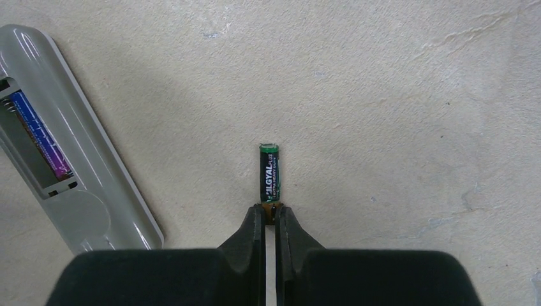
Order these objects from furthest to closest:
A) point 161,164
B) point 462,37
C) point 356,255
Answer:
point 161,164
point 462,37
point 356,255

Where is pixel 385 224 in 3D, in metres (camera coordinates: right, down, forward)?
(0.060, 0.037, 0.152)

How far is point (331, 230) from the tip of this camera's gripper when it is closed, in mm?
37

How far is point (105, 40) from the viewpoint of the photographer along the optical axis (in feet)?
0.447

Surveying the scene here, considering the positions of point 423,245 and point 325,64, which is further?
point 423,245

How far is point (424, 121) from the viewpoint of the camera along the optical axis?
0.445 ft

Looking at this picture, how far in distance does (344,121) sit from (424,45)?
0.050m

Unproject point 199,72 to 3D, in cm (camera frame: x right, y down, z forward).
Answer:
(-3.8, -4.2, 13.7)

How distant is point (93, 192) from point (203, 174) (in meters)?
0.053

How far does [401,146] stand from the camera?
0.140m

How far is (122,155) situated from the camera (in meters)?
0.152

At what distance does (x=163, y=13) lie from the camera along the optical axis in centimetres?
13.1

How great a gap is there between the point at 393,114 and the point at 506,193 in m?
0.074

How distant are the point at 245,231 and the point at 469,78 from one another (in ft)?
0.406

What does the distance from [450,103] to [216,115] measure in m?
0.115

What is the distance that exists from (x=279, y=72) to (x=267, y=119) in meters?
0.024

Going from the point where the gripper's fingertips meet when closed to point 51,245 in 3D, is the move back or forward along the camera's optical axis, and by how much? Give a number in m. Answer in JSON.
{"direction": "forward", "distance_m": 0.024}

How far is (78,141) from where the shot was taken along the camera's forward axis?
0.431ft

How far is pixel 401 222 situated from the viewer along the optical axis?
15.1cm

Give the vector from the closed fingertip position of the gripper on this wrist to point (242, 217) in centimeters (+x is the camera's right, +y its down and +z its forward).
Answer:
(-1.7, 0.8, 0.9)

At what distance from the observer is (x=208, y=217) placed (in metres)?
0.159

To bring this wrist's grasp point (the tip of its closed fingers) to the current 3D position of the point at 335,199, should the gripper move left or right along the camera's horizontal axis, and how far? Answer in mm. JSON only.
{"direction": "right", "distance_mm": 34}

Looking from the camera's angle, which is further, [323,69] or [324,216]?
[324,216]

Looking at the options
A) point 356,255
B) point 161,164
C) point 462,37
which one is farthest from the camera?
point 161,164

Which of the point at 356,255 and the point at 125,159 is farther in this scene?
the point at 125,159

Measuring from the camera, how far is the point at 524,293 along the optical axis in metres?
0.157

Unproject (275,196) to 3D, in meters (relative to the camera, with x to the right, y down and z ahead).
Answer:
(0.000, 0.020, 0.145)
